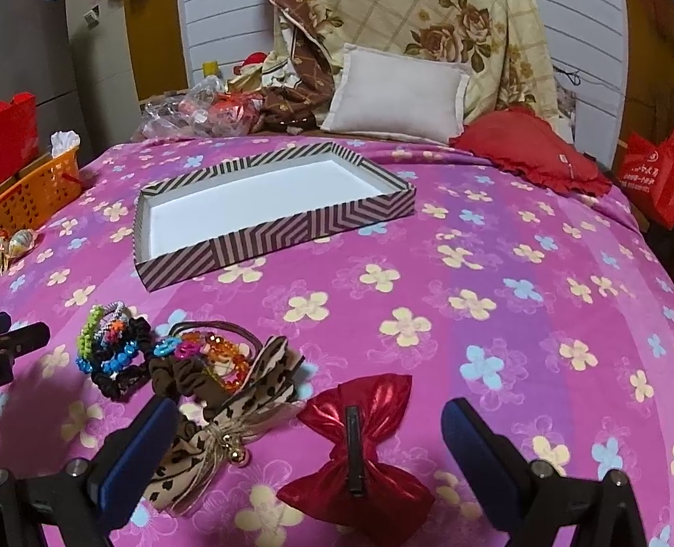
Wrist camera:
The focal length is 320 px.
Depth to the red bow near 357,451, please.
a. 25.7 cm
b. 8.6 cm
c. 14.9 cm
c
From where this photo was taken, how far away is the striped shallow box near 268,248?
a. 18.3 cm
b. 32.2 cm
b
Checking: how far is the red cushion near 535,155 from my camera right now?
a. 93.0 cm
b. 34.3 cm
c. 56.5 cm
c
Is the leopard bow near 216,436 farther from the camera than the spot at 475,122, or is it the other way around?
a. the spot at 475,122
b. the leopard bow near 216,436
a
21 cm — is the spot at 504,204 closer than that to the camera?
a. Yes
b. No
b
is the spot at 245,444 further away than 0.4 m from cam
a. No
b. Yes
a
